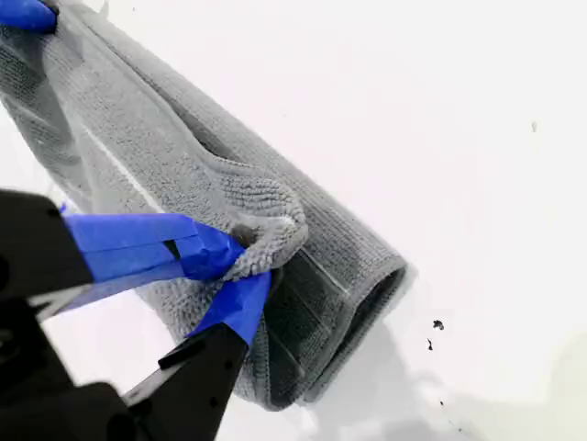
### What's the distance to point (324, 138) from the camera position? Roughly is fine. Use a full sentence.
From the viewpoint of this photo, point (324, 138) is 16 cm away.

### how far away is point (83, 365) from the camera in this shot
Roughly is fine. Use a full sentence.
Measured from the camera, point (83, 365) is 28 cm away.

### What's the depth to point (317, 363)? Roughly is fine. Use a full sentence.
Relative to the camera, point (317, 363) sits at a depth of 15 cm.

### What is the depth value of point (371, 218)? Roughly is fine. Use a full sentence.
The camera sees point (371, 218) at a depth of 16 cm.

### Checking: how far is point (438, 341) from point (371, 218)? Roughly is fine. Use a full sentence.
Taking depth into account, point (438, 341) and point (371, 218) are 5 cm apart.

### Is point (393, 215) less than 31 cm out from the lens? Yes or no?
yes

